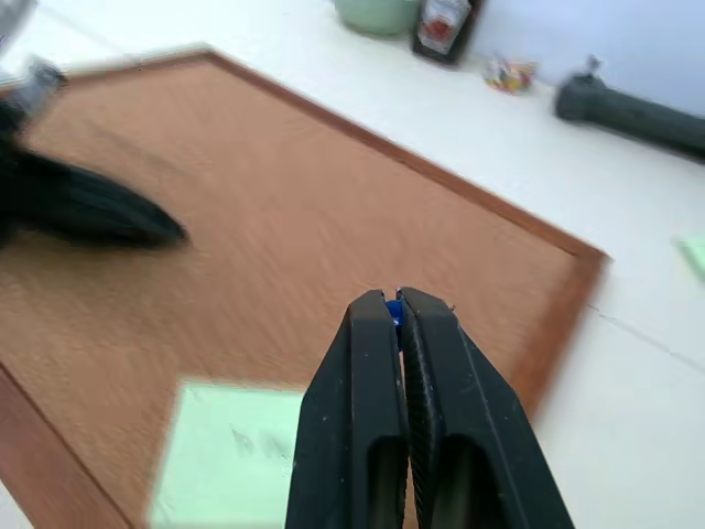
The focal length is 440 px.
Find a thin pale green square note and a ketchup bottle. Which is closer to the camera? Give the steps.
Thin pale green square note: pixel (228, 454), depth ≈ 15.1 cm
Ketchup bottle: pixel (444, 28), depth ≈ 51.5 cm
Comparison: 15.1 < 51.5
Closer to the camera: thin pale green square note
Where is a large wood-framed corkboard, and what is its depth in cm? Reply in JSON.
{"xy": [306, 212], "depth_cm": 25.8}
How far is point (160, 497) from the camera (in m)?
0.139
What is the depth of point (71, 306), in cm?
18.3
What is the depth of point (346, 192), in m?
0.280
